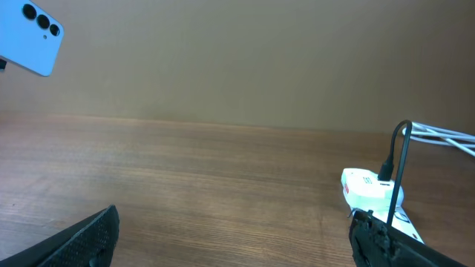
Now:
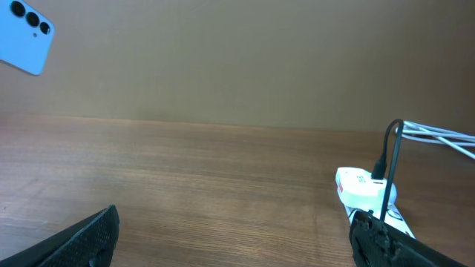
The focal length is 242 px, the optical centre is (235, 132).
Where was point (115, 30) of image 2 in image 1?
[121, 30]
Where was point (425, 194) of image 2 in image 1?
[433, 196]
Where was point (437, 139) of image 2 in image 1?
[445, 140]
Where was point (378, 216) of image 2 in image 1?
[381, 218]
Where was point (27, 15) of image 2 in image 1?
[38, 18]
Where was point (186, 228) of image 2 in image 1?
[191, 228]
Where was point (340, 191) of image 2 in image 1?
[346, 192]
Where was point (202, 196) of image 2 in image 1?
[207, 196]
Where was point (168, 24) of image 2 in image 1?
[174, 24]
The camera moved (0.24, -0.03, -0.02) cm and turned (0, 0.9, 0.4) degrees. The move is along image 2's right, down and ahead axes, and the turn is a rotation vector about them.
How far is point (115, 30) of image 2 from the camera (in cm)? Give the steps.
Same point in image 1: (121, 30)
Lens distortion: small
With the camera's turn undone = (121, 30) rotated by (0, -0.9, -0.4) degrees = (116, 30)
Parallax in x = 116 − 115 = 1 px, too small to triangulate
Estimated depth ≈ 58.2 cm
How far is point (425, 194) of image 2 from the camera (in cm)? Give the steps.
Same point in image 1: (433, 196)
Lens distortion: small
With the camera's turn undone = (433, 196) rotated by (0, -0.9, -0.4) degrees = (427, 194)
Parallax in x = 427 − 425 = 2 px, too small to triangulate
Estimated depth ≈ 39.1 cm
